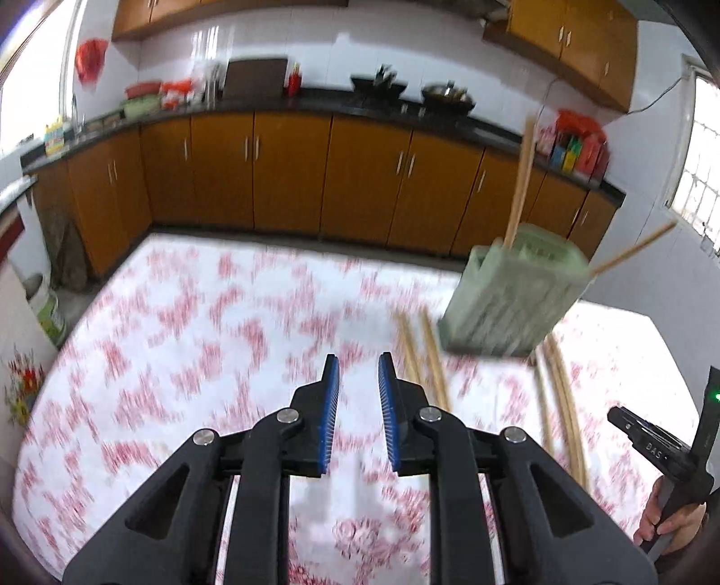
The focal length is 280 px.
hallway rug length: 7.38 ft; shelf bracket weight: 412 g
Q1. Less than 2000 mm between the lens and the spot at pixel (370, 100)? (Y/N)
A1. Y

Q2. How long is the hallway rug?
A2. 7.38 ft

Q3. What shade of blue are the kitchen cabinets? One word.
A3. Brown

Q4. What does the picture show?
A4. A black robotic gripper faces a table with a red-and-white pattern, where thin sticks lie around a pale green holder, with brown kitchen cabinets behind.

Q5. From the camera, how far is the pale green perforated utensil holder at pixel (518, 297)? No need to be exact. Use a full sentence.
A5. From the viewpoint of this photo, the pale green perforated utensil holder at pixel (518, 297) is 227 mm away.

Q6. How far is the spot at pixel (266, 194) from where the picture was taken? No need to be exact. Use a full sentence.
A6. From the lens, the spot at pixel (266, 194) is about 1320 mm away.

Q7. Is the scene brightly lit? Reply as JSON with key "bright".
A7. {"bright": true}

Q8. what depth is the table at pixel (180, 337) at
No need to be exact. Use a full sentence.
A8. The distance between the lens and the table at pixel (180, 337) is 244 mm.

